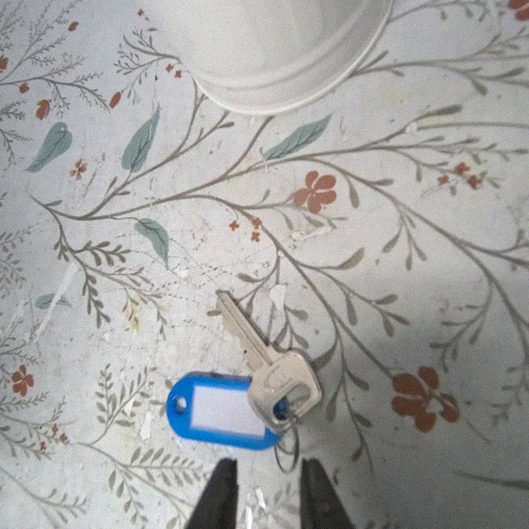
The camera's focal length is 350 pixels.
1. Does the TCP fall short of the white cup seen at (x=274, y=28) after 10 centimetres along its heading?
No
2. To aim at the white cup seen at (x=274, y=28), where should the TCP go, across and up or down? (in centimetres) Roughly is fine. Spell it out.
Right: zero centimetres, up: ten centimetres
